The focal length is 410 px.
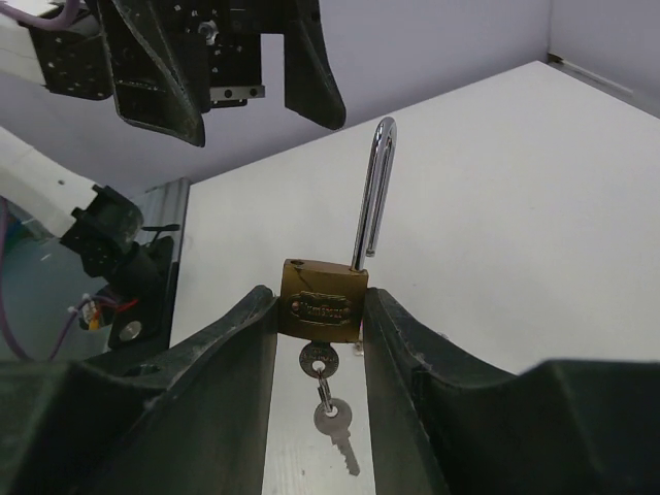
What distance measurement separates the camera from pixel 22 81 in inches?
25.65

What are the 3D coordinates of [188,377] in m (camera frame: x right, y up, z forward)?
(-0.022, -0.022, 0.065)

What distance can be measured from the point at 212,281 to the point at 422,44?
556mm

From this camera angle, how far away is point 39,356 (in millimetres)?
541

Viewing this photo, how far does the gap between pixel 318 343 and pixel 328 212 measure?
45.2 centimetres

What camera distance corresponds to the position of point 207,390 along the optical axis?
0.062m

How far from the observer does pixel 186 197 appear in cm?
74.1

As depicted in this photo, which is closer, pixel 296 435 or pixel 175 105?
pixel 175 105

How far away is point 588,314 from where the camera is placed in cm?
37.0

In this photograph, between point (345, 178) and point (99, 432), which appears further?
point (345, 178)

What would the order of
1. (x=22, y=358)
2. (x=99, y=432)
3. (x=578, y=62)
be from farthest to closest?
(x=578, y=62)
(x=22, y=358)
(x=99, y=432)

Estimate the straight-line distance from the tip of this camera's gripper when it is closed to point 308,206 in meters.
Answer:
0.472

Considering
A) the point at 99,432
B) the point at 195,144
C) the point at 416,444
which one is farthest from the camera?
the point at 195,144

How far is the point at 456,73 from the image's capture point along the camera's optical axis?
2.541ft

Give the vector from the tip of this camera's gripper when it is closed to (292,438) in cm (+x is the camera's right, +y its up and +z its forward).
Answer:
(-2.9, -15.8, 21.6)

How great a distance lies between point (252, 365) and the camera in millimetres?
94

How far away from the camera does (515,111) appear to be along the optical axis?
0.649 meters

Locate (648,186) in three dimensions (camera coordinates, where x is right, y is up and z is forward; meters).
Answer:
(0.369, 0.067, 0.461)

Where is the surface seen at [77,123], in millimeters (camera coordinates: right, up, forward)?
(-440, 214, 707)

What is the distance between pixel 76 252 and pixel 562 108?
0.714 metres

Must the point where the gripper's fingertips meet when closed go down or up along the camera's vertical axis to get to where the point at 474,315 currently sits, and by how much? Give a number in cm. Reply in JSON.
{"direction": "down", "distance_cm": 5.2}

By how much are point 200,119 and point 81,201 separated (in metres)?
0.347

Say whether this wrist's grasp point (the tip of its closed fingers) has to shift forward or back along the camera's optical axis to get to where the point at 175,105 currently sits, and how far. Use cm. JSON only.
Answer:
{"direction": "forward", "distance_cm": 6.9}

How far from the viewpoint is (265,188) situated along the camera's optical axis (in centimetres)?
68.8

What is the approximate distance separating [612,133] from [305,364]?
1.939 feet

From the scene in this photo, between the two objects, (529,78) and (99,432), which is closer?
(99,432)

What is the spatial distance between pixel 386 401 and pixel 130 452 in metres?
0.063
